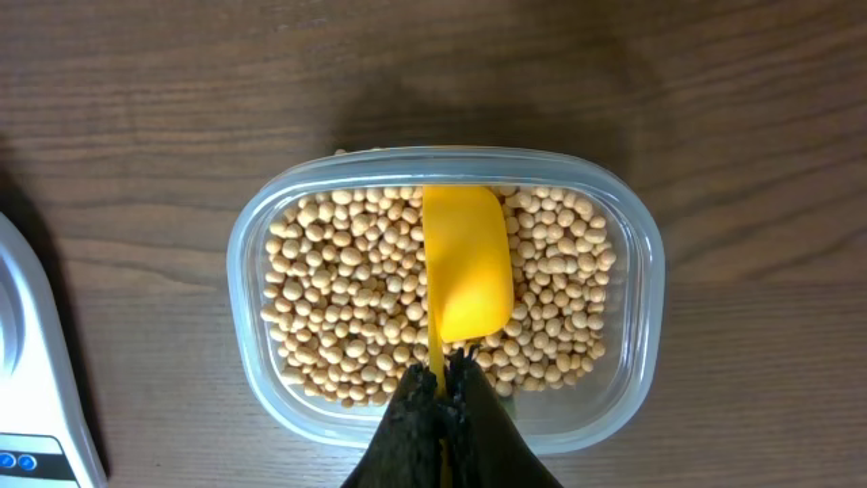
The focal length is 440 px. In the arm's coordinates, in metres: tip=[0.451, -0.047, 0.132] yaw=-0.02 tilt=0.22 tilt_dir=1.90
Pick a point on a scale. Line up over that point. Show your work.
Scale: at (49, 460)
Going straight down, the gripper lands at: (443, 301)
Error right in the picture: about -0.248 m
Error up in the picture: about -0.142 m
Picture right, in the arm's axes = (cos(yaw), sin(yaw)) = (cos(-0.02), sin(-0.02)) = (1.000, -0.020)
Picture up, in the arm's axes = (-sin(yaw), cos(yaw)) = (0.020, 1.000)
Move = error right * picture right + error up * picture up = -0.248 * (1.000, -0.020) + (-0.142) * (0.020, 1.000) = (-0.251, -0.137) m
New position = tip + move = (0.451, -0.047) + (-0.251, -0.137) = (0.200, -0.184) m
Distance to move = sqrt((-0.251)^2 + (-0.137)^2) = 0.286 m
Lined up before moving (within 0.02 m)? 0.286 >= 0.02, so no
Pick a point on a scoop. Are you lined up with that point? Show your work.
Scoop: at (468, 259)
Going straight down, the gripper lands at: (443, 301)
Error right in the picture: about 0.009 m
Error up in the picture: about 0.014 m
Picture right, in the arm's axes = (cos(yaw), sin(yaw)) = (cos(-0.02), sin(-0.02)) = (1.000, -0.020)
Picture up, in the arm's axes = (-sin(yaw), cos(yaw)) = (0.020, 1.000)
Move = error right * picture right + error up * picture up = 0.009 * (1.000, -0.020) + 0.014 * (0.020, 1.000) = (0.009, 0.014) m
New position = tip + move = (0.451, -0.047) + (0.009, 0.014) = (0.460, -0.033) m
Distance to move = sqrt(0.009^2 + 0.014^2) = 0.017 m
Lined up (within 0.02 m)? 0.017 < 0.02, so yes
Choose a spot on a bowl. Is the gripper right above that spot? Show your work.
Bowl: at (566, 418)
Going straight down, the gripper lands at: (443, 301)
Error right in the picture: about 0.050 m
Error up in the picture: about -0.053 m
Picture right, in the arm's axes = (cos(yaw), sin(yaw)) = (cos(-0.02), sin(-0.02)) = (1.000, -0.020)
Picture up, in the arm's axes = (-sin(yaw), cos(yaw)) = (0.020, 1.000)
Move = error right * picture right + error up * picture up = 0.050 * (1.000, -0.020) + (-0.053) * (0.020, 1.000) = (0.049, -0.054) m
New position = tip + move = (0.451, -0.047) + (0.049, -0.054) = (0.500, -0.101) m
Distance to move = sqrt(0.049^2 + (-0.054)^2) = 0.073 m
Lined up (within 0.02 m)? 0.073 >= 0.02, so no
